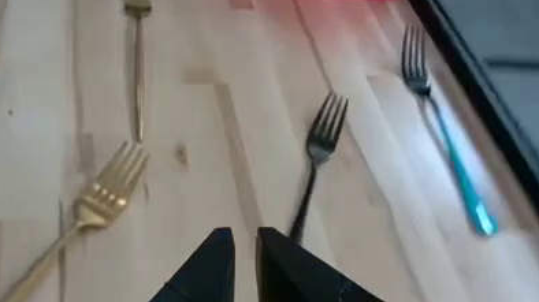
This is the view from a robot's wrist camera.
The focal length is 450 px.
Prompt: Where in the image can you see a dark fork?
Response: x=316, y=151

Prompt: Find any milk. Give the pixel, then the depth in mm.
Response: milk not visible

